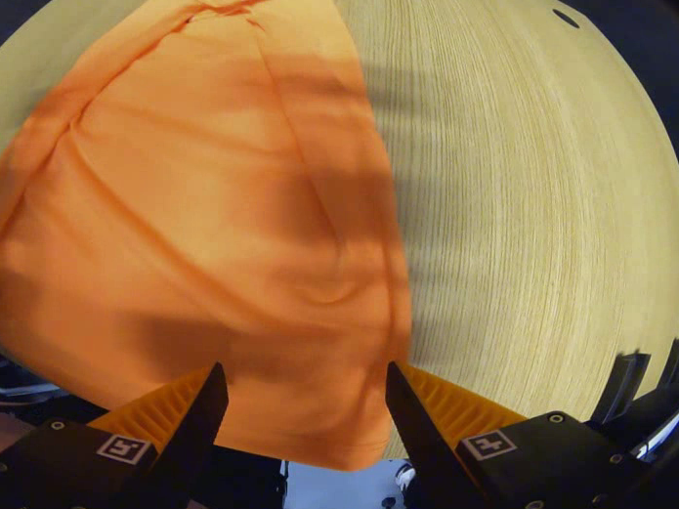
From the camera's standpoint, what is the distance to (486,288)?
168mm

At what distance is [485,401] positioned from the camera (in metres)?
0.106

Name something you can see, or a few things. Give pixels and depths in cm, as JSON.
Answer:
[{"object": "shirt", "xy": [198, 215], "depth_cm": 15.3}, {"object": "table", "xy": [530, 176], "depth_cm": 18.2}]

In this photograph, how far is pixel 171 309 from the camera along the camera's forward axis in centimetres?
14.7

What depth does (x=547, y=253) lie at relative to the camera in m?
0.176

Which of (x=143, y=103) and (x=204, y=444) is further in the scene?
(x=143, y=103)

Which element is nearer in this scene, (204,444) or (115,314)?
(204,444)

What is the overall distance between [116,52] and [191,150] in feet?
0.429

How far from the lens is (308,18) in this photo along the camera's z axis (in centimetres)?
17.8

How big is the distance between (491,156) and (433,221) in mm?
71

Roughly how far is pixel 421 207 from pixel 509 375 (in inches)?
5.17

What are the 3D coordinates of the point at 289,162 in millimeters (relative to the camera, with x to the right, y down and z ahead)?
(-26, -56, 160)

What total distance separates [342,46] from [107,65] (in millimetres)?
175

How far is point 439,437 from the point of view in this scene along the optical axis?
0.278 ft

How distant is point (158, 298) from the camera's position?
147 millimetres

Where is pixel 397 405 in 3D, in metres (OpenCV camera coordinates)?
(0.029, 0.080, 0.131)

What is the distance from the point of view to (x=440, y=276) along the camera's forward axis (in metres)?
0.166

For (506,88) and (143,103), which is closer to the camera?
(143,103)
